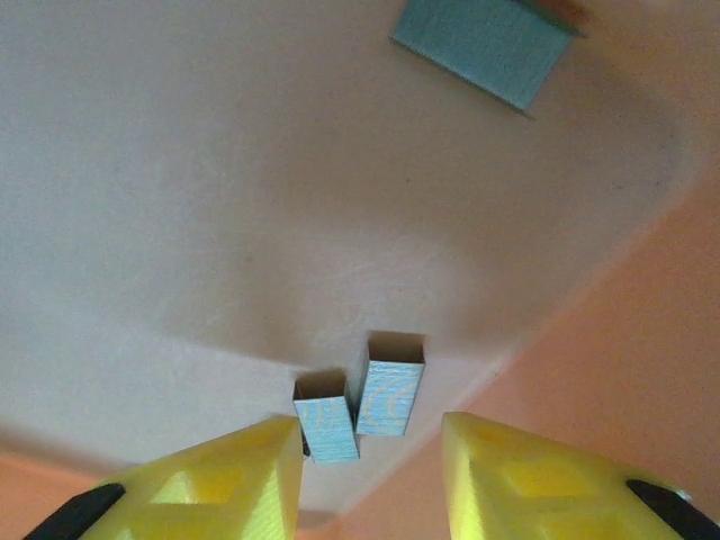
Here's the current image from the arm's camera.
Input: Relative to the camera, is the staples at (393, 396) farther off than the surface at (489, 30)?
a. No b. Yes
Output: b
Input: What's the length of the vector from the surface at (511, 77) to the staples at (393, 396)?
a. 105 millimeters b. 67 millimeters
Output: b
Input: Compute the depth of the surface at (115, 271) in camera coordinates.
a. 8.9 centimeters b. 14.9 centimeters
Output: a
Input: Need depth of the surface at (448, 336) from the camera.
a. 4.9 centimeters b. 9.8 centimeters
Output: b
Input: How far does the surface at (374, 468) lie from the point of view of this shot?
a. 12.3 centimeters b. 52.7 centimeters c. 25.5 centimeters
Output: a
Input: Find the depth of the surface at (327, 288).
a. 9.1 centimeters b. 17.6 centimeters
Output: a
